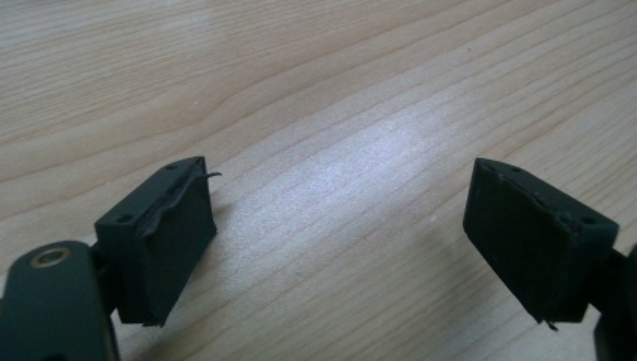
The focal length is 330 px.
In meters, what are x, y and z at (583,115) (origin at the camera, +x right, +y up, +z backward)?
(0.116, 0.029, -0.142)

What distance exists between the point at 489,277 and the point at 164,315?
0.319 ft

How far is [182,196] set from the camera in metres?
0.075

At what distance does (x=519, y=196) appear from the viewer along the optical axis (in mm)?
75

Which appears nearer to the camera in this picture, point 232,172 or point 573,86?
point 232,172

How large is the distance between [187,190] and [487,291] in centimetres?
9.7

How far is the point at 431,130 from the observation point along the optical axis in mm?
129

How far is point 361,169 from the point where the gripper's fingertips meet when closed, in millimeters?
11

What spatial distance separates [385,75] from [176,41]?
0.087 m

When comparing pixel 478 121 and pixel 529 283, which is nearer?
pixel 529 283

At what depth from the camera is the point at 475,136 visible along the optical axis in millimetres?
130

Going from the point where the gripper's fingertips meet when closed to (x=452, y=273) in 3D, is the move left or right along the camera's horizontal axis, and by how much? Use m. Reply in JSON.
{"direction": "right", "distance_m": 0.034}

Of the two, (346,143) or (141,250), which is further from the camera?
(346,143)

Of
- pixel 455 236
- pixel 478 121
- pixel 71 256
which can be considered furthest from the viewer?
pixel 478 121

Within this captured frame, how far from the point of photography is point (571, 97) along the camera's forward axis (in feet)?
0.476

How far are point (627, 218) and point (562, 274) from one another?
0.089 meters

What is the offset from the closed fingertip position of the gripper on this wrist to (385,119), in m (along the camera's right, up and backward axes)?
(0.016, 0.026, -0.017)

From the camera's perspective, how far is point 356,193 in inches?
4.51

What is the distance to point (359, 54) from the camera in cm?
14.1

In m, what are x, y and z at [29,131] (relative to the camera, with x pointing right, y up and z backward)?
(-0.098, 0.017, -0.110)

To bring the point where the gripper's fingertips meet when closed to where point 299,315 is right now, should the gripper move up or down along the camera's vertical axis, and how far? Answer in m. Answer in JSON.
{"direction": "down", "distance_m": 0.038}

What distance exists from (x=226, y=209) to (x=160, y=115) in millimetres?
44

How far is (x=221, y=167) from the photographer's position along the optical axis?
0.113 metres

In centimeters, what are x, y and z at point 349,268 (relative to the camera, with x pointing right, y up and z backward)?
(1.0, -2.8, -10.4)

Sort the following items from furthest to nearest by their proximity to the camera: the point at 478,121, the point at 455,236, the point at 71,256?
the point at 478,121, the point at 455,236, the point at 71,256

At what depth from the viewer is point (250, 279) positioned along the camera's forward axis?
9.9cm

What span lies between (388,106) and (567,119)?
3.15 inches
